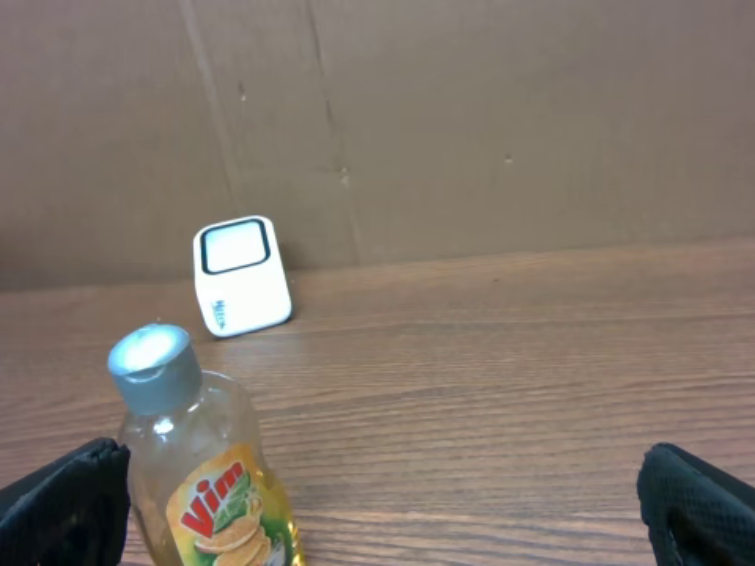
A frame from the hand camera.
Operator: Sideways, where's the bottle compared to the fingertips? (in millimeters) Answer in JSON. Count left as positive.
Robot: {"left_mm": 79}
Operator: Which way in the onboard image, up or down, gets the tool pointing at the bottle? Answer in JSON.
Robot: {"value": "down"}
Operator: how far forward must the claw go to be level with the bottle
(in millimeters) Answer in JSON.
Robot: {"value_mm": 83}
